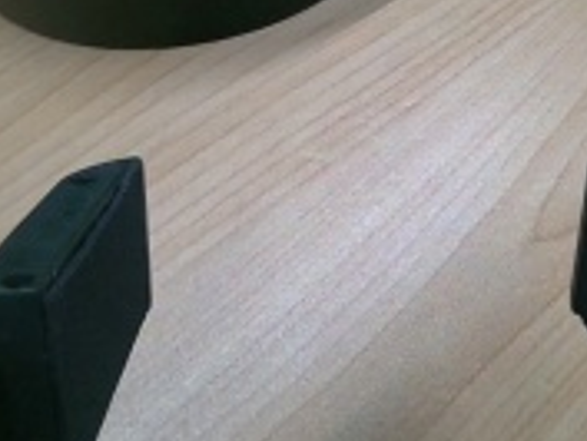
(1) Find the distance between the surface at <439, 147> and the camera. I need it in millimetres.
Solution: 175 mm
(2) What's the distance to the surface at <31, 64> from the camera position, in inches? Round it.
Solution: 8 in
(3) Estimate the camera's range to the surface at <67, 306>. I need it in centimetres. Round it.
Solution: 7 cm
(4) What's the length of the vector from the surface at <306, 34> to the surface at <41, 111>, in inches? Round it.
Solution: 3 in
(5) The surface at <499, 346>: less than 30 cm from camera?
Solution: yes
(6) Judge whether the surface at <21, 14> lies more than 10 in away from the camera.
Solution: no
